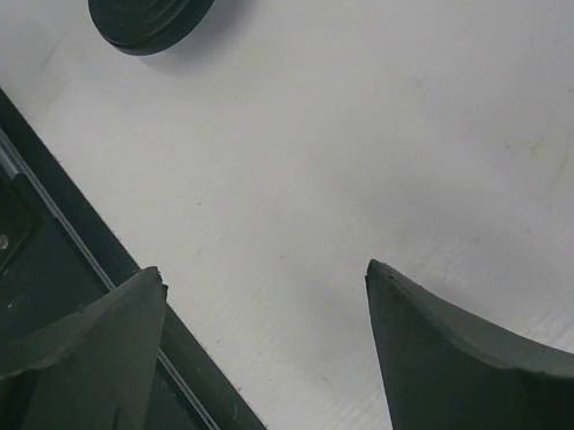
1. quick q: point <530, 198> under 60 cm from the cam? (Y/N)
Y.
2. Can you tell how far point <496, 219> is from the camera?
Roughly 25.7 cm from the viewpoint.
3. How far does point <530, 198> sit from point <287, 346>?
I get 16.7 cm.
